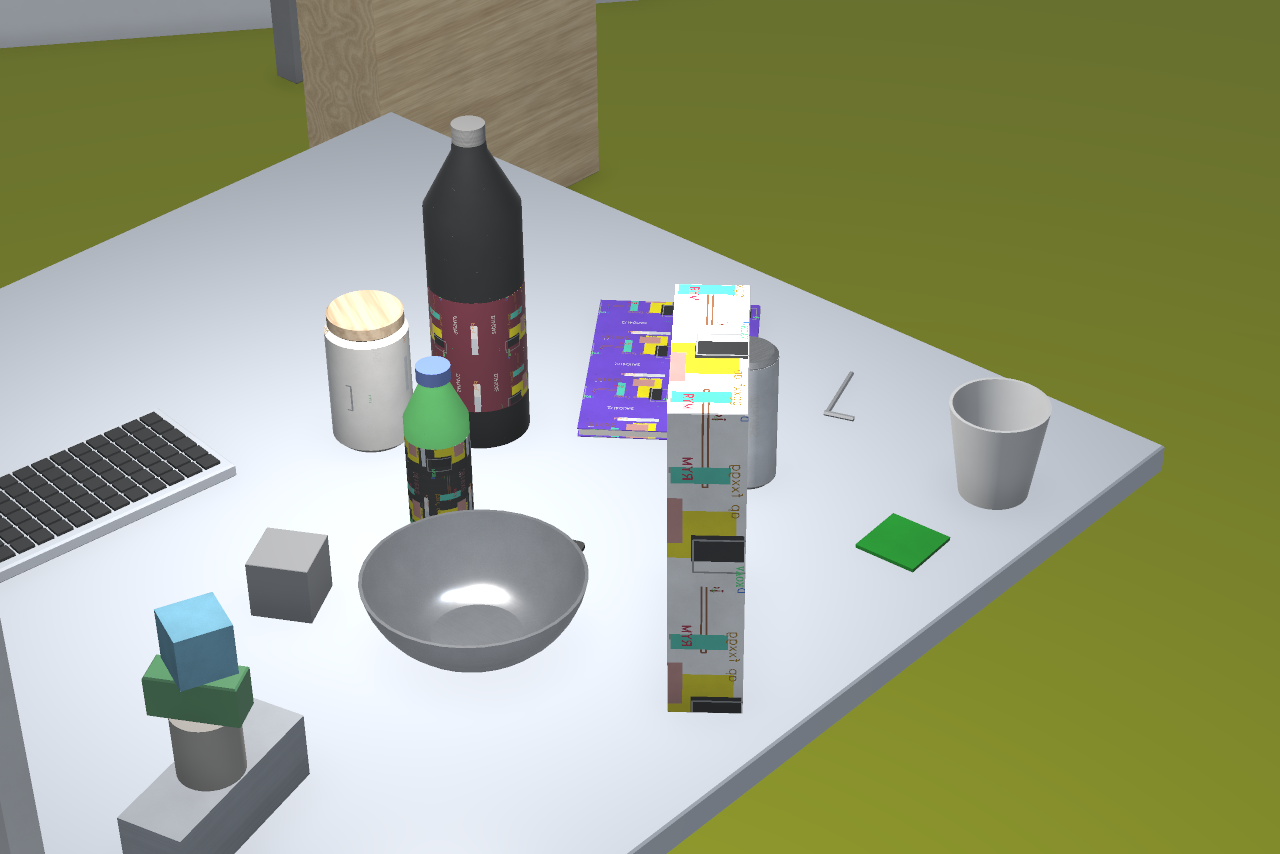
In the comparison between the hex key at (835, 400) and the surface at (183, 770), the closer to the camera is the surface at (183, 770).
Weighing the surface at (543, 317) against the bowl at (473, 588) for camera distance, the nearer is the bowl at (473, 588).
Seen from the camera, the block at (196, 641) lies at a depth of 1.74 meters.
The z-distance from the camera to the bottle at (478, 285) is 2.18 meters.
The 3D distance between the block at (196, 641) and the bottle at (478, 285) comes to 0.55 meters.
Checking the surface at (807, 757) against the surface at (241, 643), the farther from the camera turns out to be the surface at (807, 757).
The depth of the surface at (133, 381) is 2.38 meters.
